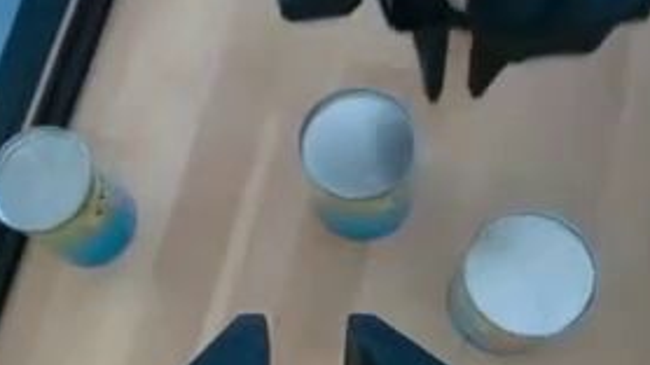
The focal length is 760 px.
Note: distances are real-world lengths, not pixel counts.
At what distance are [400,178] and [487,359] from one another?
0.465 feet

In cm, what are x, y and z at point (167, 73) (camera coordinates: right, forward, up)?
(-12.2, 57.1, 8.3)

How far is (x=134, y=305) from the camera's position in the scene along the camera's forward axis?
51.4cm

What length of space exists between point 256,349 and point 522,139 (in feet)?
1.544

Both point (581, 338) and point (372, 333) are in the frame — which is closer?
point (372, 333)

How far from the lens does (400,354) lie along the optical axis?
91 millimetres

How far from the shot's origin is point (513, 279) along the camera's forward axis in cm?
41.3

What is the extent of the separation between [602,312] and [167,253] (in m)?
0.288

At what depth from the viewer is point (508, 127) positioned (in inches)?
21.28

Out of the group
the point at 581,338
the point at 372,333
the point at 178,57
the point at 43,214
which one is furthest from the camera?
the point at 178,57

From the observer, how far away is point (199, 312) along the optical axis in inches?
20.07

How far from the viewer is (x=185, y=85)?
567mm

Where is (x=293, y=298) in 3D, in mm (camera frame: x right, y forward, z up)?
(-23, 510, -78)

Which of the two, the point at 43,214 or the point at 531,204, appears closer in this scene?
the point at 43,214

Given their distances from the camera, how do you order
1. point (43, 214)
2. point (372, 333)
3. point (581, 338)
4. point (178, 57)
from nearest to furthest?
point (372, 333), point (43, 214), point (581, 338), point (178, 57)

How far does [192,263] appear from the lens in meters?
0.521

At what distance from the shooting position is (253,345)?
0.301 ft

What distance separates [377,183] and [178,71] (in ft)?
0.705

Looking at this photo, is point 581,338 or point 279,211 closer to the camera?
point 581,338

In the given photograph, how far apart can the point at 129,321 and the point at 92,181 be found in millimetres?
116

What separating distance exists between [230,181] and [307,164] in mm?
117

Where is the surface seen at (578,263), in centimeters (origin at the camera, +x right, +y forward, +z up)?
(13.1, 41.4, -4.3)

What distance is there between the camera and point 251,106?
55.8 centimetres
